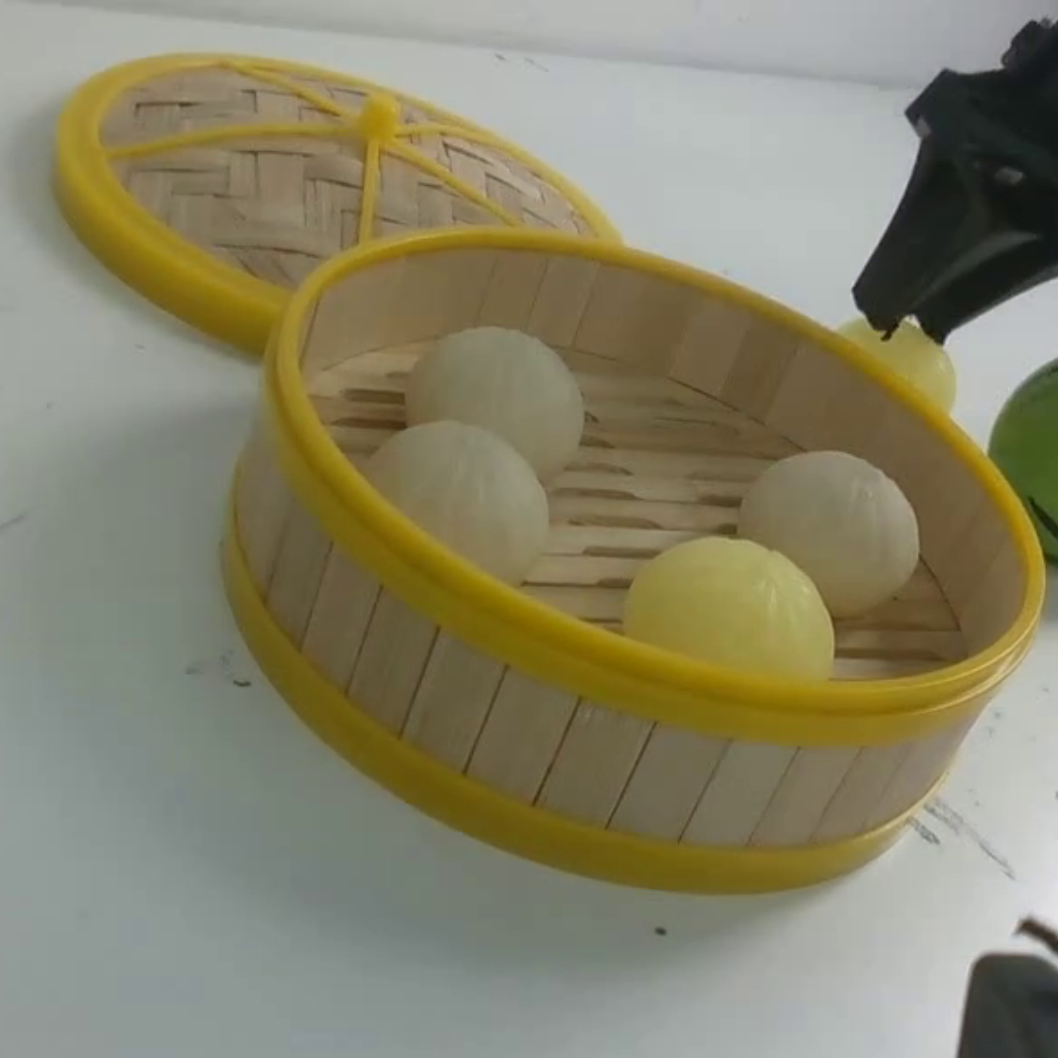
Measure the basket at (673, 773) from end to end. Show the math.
Actual span ≈ 19.2 cm
Edge pixels: (263, 411), (974, 722)
Apparent span = sqrt((974 - 263)^2 + (722 - 411)^2) = 776 px
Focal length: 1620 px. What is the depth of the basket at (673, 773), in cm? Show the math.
Depth = focal length * actual span / apparent span = 1620 * 19.2 / 776 = 40.1 cm
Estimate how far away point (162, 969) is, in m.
0.34
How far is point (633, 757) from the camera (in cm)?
37.1
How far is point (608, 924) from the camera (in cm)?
38.6
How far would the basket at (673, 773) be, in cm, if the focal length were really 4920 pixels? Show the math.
Depth = focal length * actual span / apparent span = 4920 * 19.2 / 776 = 121.7 cm
